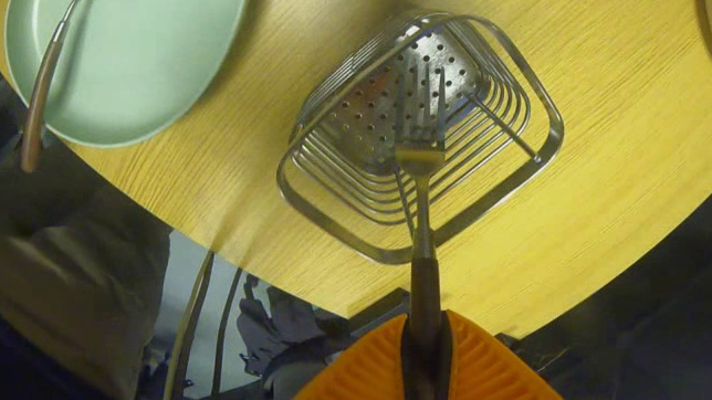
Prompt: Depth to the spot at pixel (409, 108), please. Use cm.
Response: 20.4 centimetres

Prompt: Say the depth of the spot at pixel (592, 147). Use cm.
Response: 23.8 centimetres

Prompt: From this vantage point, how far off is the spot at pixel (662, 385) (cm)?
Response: 39.3 centimetres

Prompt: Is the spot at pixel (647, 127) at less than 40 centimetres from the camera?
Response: yes

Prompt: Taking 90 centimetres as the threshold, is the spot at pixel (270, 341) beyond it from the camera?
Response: no

